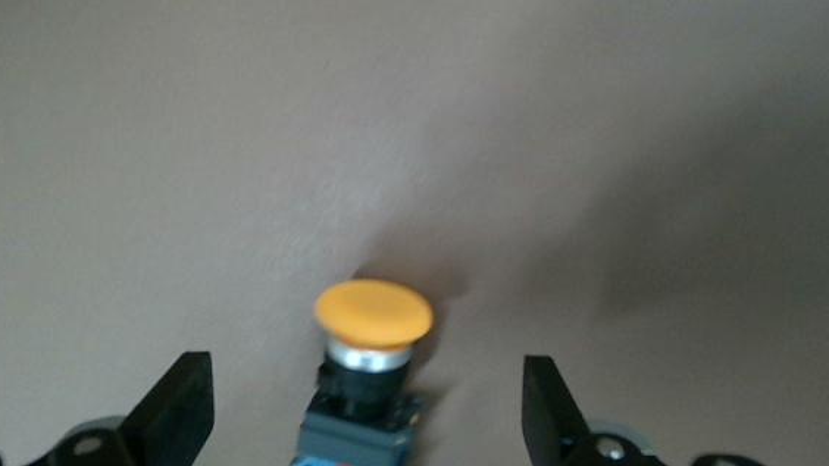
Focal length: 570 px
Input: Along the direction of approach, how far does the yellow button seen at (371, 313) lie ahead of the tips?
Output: 22mm along the approach axis.
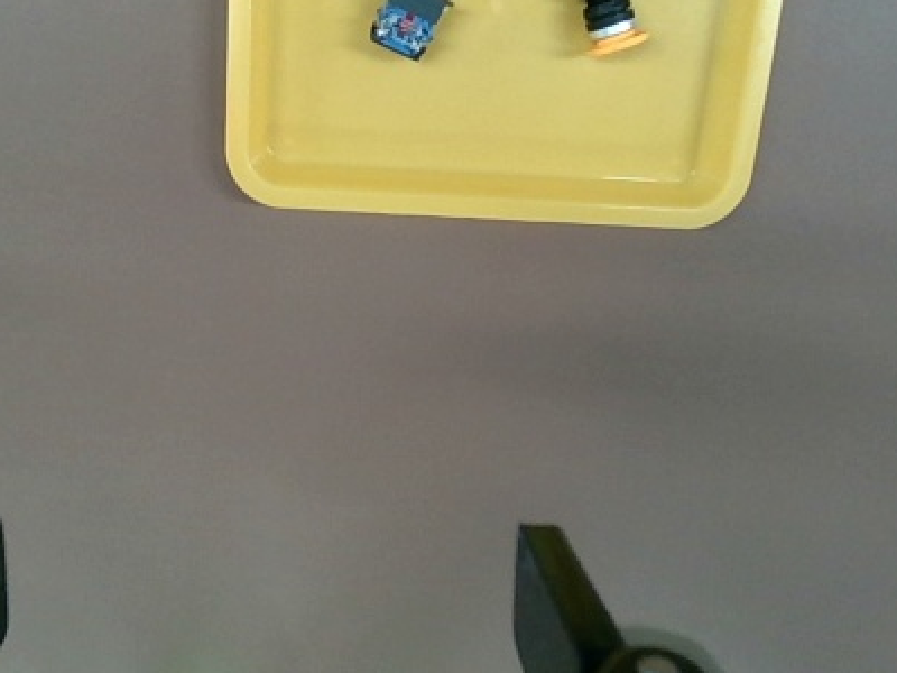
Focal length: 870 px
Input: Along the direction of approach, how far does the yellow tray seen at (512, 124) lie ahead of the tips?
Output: 418mm along the approach axis.
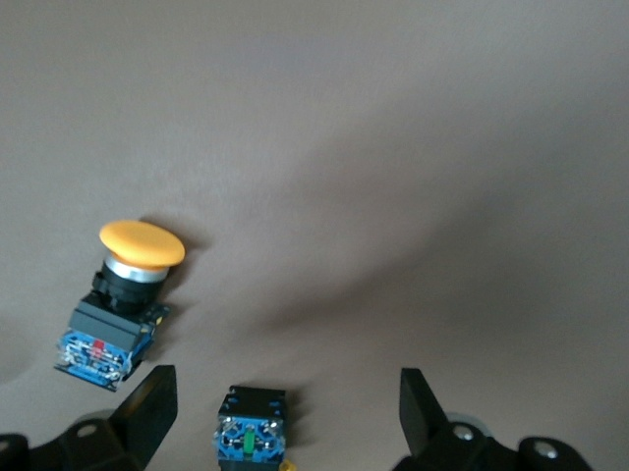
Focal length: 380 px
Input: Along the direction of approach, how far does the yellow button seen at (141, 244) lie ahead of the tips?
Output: 22mm along the approach axis.
